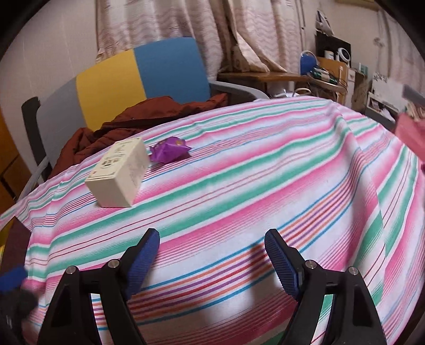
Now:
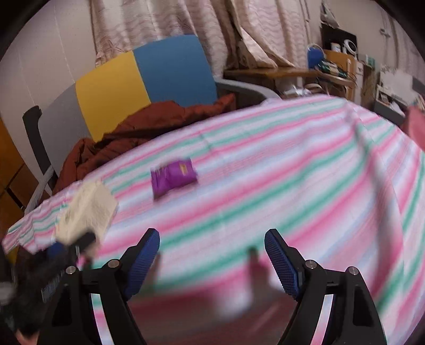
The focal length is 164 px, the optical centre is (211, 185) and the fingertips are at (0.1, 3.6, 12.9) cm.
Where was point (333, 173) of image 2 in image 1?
[310, 152]
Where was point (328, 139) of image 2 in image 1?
[308, 128]
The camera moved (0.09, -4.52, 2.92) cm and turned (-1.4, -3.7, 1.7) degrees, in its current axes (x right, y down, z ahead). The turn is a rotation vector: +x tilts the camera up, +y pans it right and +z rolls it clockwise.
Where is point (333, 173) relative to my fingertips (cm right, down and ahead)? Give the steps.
Same point in image 1: (310, 152)
Lens distortion: too large to triangulate
Estimated depth ≈ 17.5 cm
Right of the camera ≈ 16.4 cm
Down from the camera ≈ -1.7 cm
From the fingertips = (right, down, depth) − fingertips = (16.4, -1.7, 17.5) − (0.1, 3.6, 12.9) = (16.3, -5.3, 4.6) cm
If I closed now, would that point be between the fingertips? no
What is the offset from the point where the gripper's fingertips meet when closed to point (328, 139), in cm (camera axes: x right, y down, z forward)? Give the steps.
Same point in image 1: (308, 128)
Lens distortion: too large to triangulate
Estimated depth ≈ 22.6 cm
Right of the camera ≈ 20.8 cm
Down from the camera ≈ -8.3 cm
From the fingertips = (right, down, depth) − fingertips = (20.8, -8.3, 22.6) − (0.1, 3.6, 12.9) = (20.7, -11.9, 9.7) cm
If I closed now, would that point be between the fingertips? no
